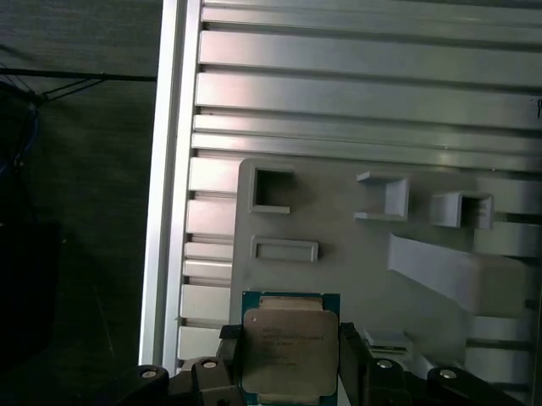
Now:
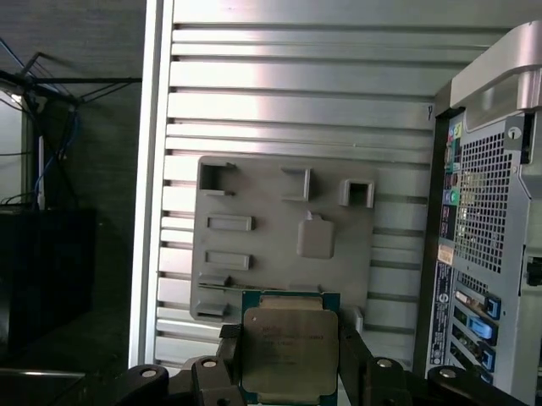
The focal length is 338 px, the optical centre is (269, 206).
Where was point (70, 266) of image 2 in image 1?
[27, 293]
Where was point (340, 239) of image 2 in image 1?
hidden
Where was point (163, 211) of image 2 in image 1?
[186, 235]
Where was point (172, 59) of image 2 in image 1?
[202, 28]
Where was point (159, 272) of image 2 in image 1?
[180, 319]
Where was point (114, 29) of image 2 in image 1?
[84, 20]
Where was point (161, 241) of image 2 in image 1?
[183, 276]
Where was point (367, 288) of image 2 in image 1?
[466, 333]
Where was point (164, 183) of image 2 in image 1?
[189, 196]
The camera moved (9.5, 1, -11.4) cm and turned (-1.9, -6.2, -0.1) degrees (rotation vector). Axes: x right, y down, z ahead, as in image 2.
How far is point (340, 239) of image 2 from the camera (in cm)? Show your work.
Same point in image 1: hidden, so can't triangulate
Estimated depth ≈ 40.3 cm
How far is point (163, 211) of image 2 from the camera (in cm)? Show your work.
Same point in image 1: (186, 235)
Lens distortion: small
Without the rotation = (186, 235) rotated by (1.9, 6.2, 0.1) degrees = (224, 223)
Parallax in x = 224 - 163 = 61 px
Pixels from centre = 224 - 269 = -45 px
Depth = (focal length * move right - pixels from centre * move ahead) / parallax = (338 * 9.5 - (-45) * (-11.4)) / 61 = (3211 - 513) / 61 = 2698 / 61 = 44.2 cm
